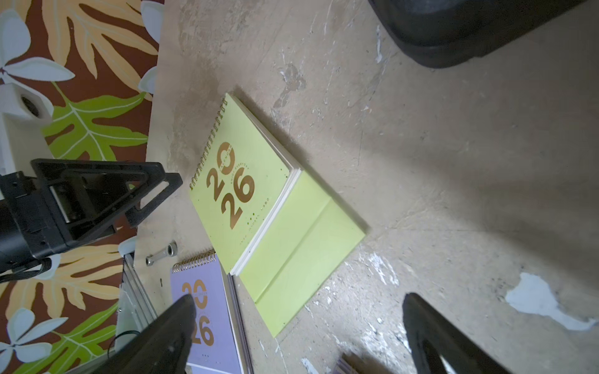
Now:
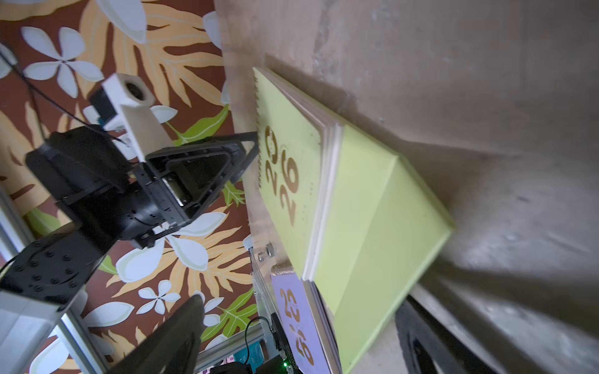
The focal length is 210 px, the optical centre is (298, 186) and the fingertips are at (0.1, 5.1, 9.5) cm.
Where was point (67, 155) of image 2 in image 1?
out of view
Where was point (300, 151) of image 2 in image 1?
[263, 175]
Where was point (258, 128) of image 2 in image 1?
[211, 138]
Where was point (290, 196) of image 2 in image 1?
[238, 204]
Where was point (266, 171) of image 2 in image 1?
[209, 177]
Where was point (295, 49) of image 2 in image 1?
[257, 96]
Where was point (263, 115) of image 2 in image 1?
[223, 132]
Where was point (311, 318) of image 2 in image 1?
[224, 302]
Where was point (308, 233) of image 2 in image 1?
[250, 235]
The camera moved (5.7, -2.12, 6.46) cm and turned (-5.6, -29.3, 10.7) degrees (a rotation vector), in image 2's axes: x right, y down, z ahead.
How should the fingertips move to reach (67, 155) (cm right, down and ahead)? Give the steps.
Match in image 1: out of view, so can't triangulate
Depth ≈ 20.4 cm
Right of the camera ≈ -22.4 cm
Down from the camera ≈ -2.8 cm
From the fingertips = (right, down, depth) − fingertips = (-22.4, -2.8, 20.4) − (0.1, 5.1, 9.5) = (-22.5, -7.9, 10.9) cm
Between the fingers? no
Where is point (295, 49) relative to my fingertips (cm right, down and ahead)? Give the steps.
Match in image 1: (257, 96)
Lens distortion: small
Corrected for the turn = (257, 96) rotated by (5.6, 29.3, -10.7) degrees = (348, 68)
Parallax in x = 348 − 295 = 53 px
Pixels from centre = 348 − 298 = 50 px
Depth = (focal length × move right − pixels from centre × move ahead) ÷ parallax = (210 × 5.7 − 50 × 6.46) ÷ 53 = (1197 − 323) ÷ 53 = 874 ÷ 53 = 16.5 cm
Right of the camera ≈ -0.2 cm
Down from the camera ≈ -10.1 cm
From the fingertips = (right, down, depth) − fingertips = (-0.2, -10.1, 16.5) − (0.1, 5.1, 9.5) = (-0.3, -15.2, 7.0) cm
Between the fingers? no
